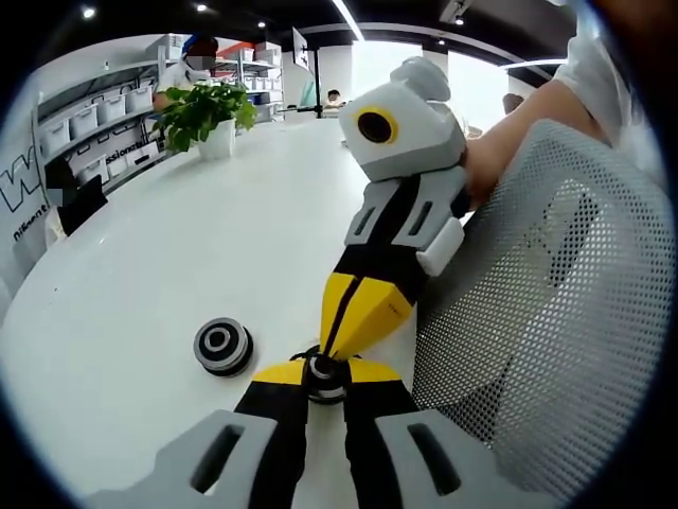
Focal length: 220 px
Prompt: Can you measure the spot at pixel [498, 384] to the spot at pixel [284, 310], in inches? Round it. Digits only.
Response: 7

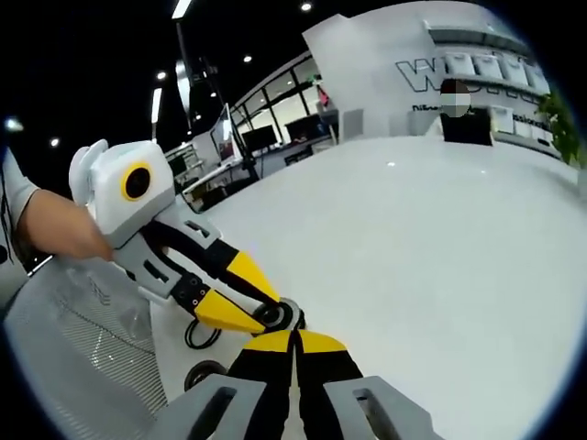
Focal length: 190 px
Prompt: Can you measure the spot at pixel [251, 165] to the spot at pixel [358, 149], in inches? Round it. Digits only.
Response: 18

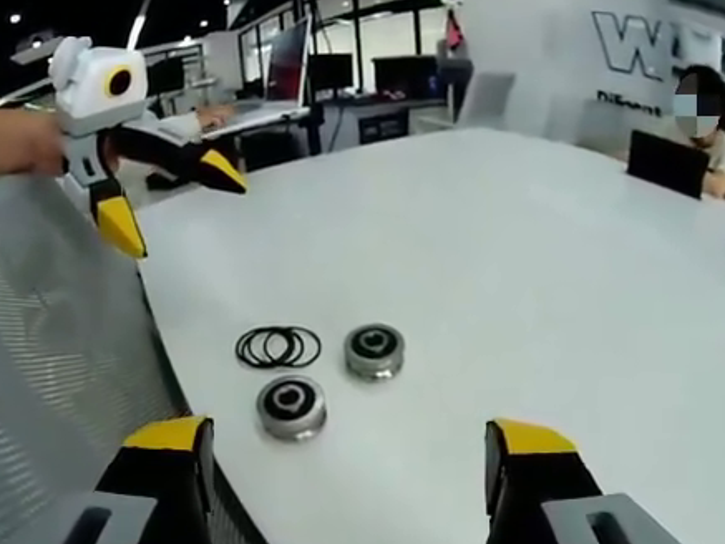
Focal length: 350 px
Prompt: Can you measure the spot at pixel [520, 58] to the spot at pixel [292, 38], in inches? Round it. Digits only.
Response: 78

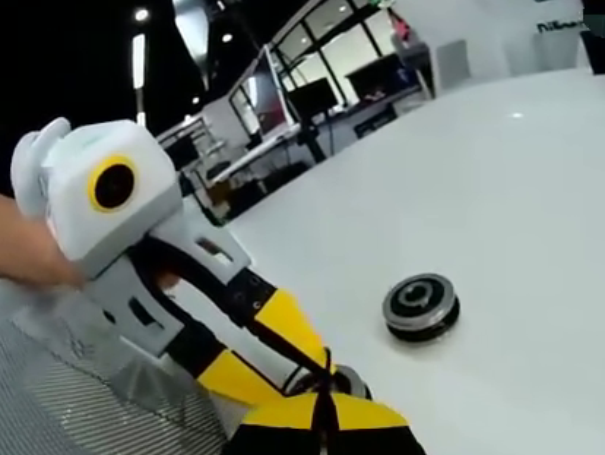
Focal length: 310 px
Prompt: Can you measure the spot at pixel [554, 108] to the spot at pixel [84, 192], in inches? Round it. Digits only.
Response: 24

